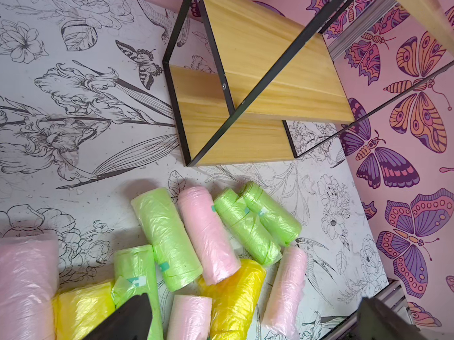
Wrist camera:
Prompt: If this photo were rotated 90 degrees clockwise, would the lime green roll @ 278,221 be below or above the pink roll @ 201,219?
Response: below

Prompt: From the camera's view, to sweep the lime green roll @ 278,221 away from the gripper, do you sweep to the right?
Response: yes

